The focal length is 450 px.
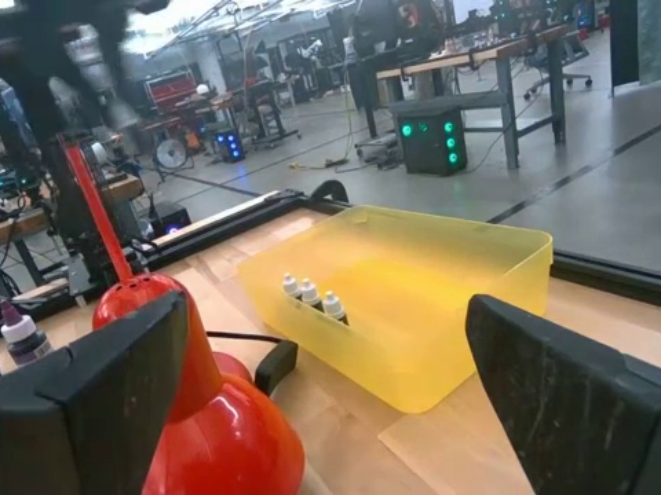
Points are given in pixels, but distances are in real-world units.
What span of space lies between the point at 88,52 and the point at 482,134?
378.2cm

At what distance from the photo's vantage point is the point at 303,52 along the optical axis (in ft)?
14.458

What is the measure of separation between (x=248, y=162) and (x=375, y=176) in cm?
131.9

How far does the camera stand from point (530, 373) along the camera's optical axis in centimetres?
8.6

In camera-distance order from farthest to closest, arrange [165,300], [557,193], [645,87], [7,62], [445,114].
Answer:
[645,87] → [445,114] → [557,193] → [7,62] → [165,300]

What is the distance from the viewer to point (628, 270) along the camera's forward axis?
15.69 inches

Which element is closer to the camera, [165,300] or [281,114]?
[165,300]

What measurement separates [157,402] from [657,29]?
4.628 metres

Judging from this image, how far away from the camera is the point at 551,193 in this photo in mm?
2665

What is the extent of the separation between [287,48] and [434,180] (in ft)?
7.074

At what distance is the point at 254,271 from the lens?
1.604 feet

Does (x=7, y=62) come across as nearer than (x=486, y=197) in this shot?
Yes

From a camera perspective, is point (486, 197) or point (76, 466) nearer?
point (76, 466)

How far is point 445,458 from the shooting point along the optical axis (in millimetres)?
283

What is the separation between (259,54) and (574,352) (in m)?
4.668

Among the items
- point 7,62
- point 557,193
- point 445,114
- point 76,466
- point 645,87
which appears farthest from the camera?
point 645,87

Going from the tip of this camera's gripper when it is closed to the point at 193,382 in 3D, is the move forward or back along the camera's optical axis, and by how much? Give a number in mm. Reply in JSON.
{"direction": "forward", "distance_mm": 125}

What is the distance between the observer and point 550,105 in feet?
11.849

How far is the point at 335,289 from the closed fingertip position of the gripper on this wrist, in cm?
41.6

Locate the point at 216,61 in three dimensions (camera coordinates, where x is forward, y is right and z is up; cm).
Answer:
(416.4, -108.6, 177.7)

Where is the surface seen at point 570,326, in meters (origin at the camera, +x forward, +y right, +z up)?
(0.370, 0.188, -0.063)

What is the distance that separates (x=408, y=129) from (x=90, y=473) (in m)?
3.593

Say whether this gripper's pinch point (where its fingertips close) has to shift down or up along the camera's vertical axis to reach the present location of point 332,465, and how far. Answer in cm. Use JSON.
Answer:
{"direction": "down", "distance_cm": 12.6}

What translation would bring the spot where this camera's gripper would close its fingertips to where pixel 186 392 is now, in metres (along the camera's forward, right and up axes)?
(0.123, -0.077, -0.059)

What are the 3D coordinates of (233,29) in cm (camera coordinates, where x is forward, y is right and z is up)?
(413.3, -92.0, 205.8)

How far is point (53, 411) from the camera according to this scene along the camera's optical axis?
0.052 metres

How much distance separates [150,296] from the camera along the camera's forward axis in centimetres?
22.7
